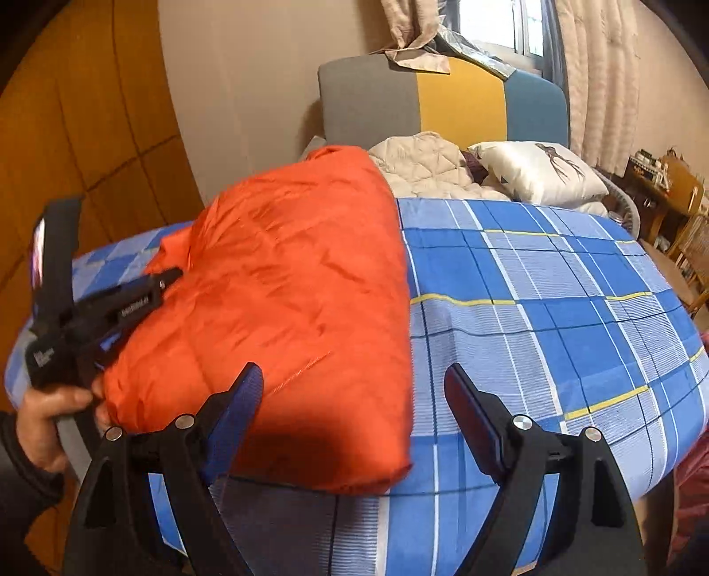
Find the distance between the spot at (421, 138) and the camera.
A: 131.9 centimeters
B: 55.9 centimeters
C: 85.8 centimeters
C
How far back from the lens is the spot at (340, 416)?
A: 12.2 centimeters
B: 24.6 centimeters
A
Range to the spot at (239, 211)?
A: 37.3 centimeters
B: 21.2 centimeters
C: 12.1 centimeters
B
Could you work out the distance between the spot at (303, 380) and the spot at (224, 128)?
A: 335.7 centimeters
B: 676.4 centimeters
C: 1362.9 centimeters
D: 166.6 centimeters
D
